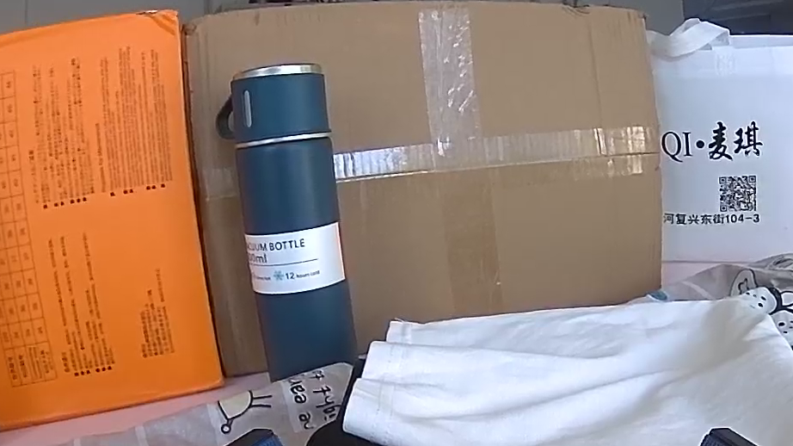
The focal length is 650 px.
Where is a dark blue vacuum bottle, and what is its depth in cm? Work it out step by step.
Position in the image: (290, 216)
Opposite edges: (243, 226), (339, 215)
Size in pixels = sqrt((339 - 243)**2 + (226 - 215)**2) = 97 px
True size ~ 6.3 cm
Depth = focal length * true size / size in pixels = 650 * 6.3 / 97 = 42.2 cm
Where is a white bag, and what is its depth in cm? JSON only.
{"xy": [737, 147], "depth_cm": 65.9}
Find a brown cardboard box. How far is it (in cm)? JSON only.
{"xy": [492, 173], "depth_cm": 52.7}
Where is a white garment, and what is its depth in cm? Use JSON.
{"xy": [595, 388], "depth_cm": 30.5}
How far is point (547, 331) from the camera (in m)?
0.37
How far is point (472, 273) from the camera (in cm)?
53.7
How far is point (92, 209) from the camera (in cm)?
39.0
